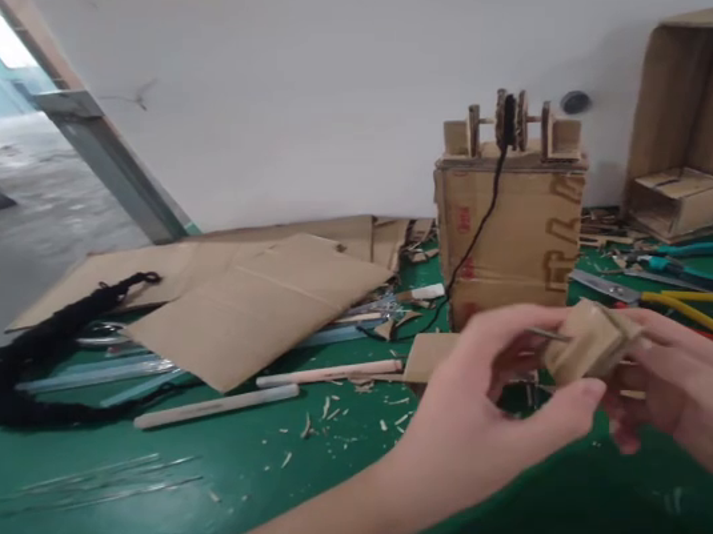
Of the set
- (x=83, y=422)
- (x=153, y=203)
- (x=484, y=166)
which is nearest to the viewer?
(x=484, y=166)

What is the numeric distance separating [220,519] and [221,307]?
249 millimetres

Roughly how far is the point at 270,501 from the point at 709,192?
53.9 cm

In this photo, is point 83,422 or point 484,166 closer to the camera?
point 484,166

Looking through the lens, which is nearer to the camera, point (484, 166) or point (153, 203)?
point (484, 166)

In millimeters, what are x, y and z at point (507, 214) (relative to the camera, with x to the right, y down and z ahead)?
(105, -49, 275)

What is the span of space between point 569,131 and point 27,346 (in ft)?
1.840

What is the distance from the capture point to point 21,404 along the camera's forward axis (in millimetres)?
444

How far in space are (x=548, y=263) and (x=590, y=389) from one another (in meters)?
0.147

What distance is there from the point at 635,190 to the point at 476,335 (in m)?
0.438

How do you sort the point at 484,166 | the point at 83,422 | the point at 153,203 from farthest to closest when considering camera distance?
the point at 153,203
the point at 83,422
the point at 484,166

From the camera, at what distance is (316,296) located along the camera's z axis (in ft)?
1.512

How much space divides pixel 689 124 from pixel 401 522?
1.683ft

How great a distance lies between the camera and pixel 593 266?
17.28 inches

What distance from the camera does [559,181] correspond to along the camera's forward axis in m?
0.245

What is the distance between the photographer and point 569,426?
0.168 metres

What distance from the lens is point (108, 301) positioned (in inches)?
22.21

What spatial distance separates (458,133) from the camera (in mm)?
259

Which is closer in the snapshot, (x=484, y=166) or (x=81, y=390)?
(x=484, y=166)

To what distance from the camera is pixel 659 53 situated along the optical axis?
32.5 cm

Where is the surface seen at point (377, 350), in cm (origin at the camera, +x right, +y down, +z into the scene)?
(2.2, 10.3, 40.0)

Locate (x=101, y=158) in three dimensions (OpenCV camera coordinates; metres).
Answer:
(-0.315, -0.185, 0.619)

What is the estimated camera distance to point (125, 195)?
0.651m
